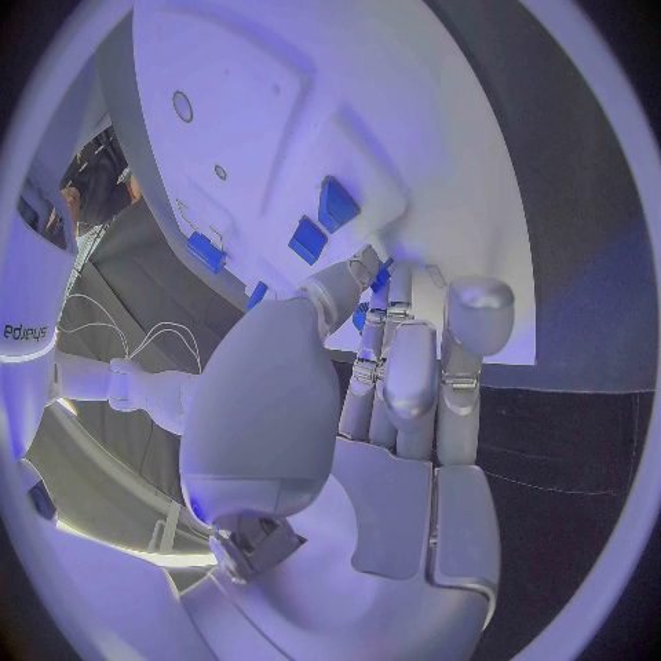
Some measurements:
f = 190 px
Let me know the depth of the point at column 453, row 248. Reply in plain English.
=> Roughly 92 millimeters.
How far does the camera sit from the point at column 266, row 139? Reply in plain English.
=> It's 80 millimeters away.
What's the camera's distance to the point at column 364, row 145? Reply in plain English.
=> Approximately 70 millimeters.
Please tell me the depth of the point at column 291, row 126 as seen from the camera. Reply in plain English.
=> It's roughly 73 millimeters from the lens.
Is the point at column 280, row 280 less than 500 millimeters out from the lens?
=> yes
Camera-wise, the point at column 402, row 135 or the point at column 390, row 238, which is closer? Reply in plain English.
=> Closer: the point at column 402, row 135
